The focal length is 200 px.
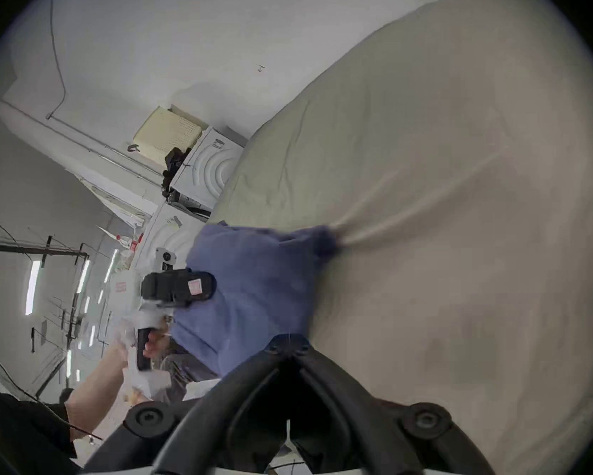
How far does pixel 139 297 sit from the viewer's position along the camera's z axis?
0.22m

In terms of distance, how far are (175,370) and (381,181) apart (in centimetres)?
100.6

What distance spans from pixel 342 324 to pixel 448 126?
19.3cm

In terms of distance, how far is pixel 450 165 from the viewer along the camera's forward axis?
118 mm

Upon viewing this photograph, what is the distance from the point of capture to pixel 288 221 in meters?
0.28

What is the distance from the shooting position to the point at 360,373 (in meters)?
0.11

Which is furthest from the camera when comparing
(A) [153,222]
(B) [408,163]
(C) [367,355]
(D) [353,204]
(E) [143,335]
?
(A) [153,222]

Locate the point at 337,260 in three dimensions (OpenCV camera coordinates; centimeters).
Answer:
(3.7, 2.0, 17.7)

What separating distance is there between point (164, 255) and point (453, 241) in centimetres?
36.6

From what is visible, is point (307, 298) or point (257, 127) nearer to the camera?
point (307, 298)

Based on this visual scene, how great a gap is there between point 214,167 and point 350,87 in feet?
3.79

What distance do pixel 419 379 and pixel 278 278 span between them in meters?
0.14

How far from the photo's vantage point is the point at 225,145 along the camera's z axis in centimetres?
133.1

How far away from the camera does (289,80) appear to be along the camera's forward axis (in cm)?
91.1

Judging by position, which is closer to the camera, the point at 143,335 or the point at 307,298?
the point at 307,298

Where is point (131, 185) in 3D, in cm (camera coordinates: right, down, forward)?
(-168.5, -55.9, 157.1)

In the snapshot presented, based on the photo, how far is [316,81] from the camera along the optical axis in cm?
71.3

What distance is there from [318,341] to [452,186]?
6.21 inches

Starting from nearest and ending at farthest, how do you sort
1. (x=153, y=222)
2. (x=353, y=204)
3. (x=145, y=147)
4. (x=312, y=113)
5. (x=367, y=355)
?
(x=367, y=355)
(x=353, y=204)
(x=312, y=113)
(x=153, y=222)
(x=145, y=147)

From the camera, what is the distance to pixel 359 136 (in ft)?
0.76

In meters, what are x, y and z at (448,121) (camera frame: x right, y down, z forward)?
(0.137, -0.106, 0.129)

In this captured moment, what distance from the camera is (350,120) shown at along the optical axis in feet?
0.89

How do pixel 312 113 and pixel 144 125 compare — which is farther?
pixel 144 125
